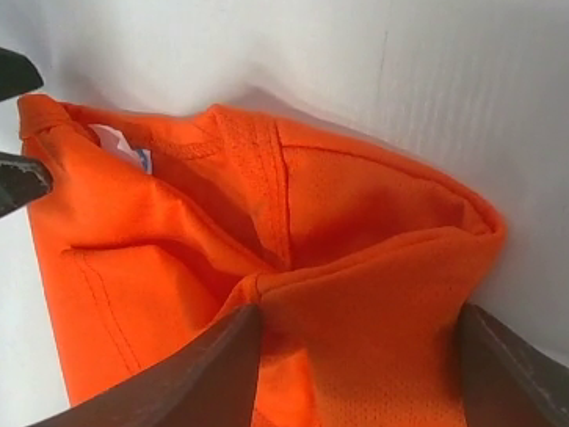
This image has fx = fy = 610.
* **deeper of the spot at (182, 24) and the spot at (485, 407):** spot at (182, 24)
* **distance between the spot at (318, 273) and the spot at (224, 77) (meters):** 0.08
* **measured depth of the spot at (121, 259) (meters):** 0.20
* **the spot at (224, 77) depth (from camera) (meters):** 0.20
